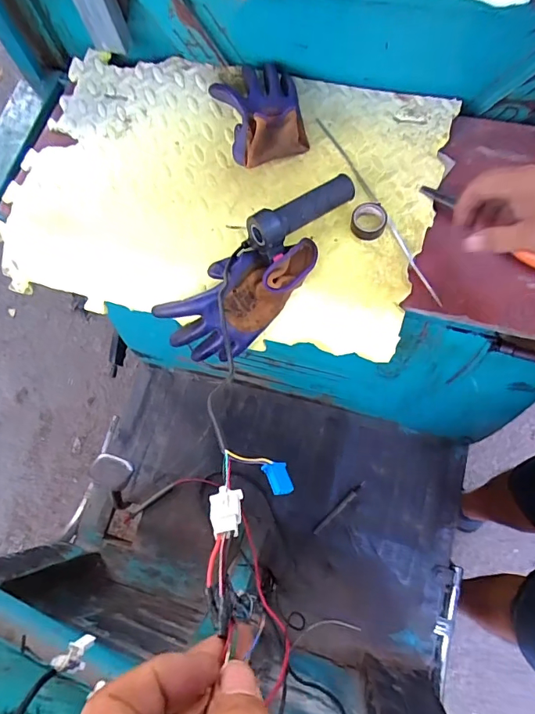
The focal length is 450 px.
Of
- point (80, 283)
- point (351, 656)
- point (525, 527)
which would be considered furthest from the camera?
point (525, 527)

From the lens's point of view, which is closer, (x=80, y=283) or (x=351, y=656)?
(x=80, y=283)

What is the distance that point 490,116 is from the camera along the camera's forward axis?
0.647 meters

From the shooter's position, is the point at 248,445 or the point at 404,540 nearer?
the point at 404,540

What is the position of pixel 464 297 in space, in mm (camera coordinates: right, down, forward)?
(245, -73, 560)

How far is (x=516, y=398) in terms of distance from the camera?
676mm

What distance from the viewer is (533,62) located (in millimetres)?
559

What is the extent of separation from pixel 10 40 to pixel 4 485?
1079 mm

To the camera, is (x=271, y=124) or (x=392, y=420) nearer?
(x=271, y=124)

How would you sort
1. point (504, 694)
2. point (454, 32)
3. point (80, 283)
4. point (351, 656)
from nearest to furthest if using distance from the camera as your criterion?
1. point (454, 32)
2. point (80, 283)
3. point (351, 656)
4. point (504, 694)

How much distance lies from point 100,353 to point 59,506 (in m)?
0.441

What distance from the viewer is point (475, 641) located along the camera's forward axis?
1094 mm

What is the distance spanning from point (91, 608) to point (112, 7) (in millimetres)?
894

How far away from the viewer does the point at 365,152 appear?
617mm

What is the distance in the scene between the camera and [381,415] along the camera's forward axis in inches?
34.80

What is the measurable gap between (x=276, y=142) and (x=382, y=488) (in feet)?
2.127

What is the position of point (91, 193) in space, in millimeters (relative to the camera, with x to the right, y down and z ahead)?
(-250, -231, 641)

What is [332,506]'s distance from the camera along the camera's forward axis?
0.889 m

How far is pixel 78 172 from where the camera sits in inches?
25.64

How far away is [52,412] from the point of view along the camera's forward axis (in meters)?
1.300

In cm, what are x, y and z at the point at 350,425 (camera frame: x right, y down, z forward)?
(17.1, 14.1, 92.9)

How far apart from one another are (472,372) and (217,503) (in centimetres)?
49.4

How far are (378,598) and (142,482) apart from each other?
1.657ft
